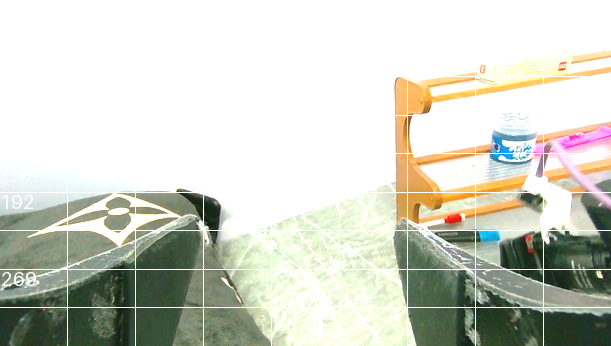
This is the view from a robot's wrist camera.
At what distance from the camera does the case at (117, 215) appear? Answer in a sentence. The case at (117, 215) sits about 17.7 inches away.
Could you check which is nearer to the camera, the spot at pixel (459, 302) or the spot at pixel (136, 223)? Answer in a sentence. The spot at pixel (459, 302) is closer.
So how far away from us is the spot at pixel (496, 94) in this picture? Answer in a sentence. I'd say 35.6 inches.
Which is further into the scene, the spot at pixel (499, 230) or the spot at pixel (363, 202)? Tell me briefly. The spot at pixel (363, 202), by depth.
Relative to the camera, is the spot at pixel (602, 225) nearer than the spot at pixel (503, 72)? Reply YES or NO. YES.
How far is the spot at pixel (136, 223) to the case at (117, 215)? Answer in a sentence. I'd say 1.3 inches.
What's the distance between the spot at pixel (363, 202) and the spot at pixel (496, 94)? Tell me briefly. approx 18.8 inches
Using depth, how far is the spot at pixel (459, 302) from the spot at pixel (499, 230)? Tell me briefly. Roughly 25.7 inches in a straight line.
